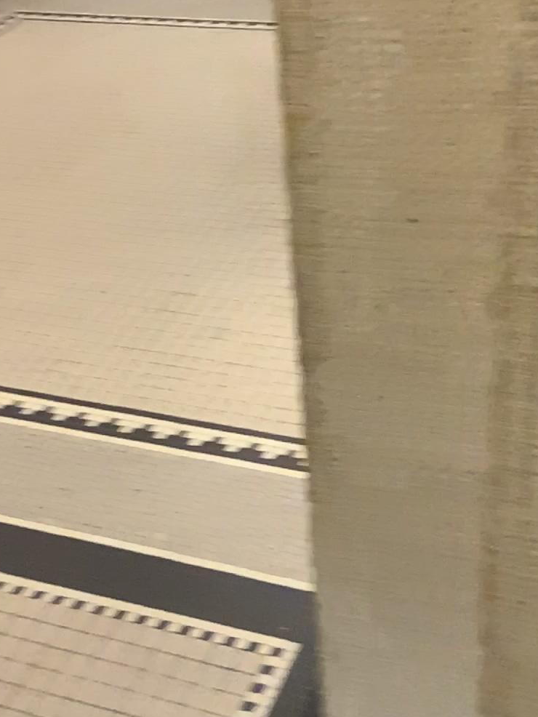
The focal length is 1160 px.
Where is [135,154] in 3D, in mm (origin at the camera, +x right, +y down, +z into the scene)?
(-415, -633, 3629)

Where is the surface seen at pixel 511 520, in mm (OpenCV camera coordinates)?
(146, 97, 698)

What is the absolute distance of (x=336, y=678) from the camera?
3.52 ft

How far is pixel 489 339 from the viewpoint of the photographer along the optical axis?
83 cm

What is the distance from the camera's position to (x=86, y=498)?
221cm

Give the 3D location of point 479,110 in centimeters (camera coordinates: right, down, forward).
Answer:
(13, -16, 75)

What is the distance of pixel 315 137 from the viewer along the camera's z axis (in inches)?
30.7

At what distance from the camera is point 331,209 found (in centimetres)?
80

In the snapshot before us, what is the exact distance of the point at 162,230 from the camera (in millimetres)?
3162

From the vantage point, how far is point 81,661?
6.07 ft

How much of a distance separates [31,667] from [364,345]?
1.19m

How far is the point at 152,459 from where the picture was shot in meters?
2.30

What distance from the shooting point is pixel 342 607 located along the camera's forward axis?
102 cm
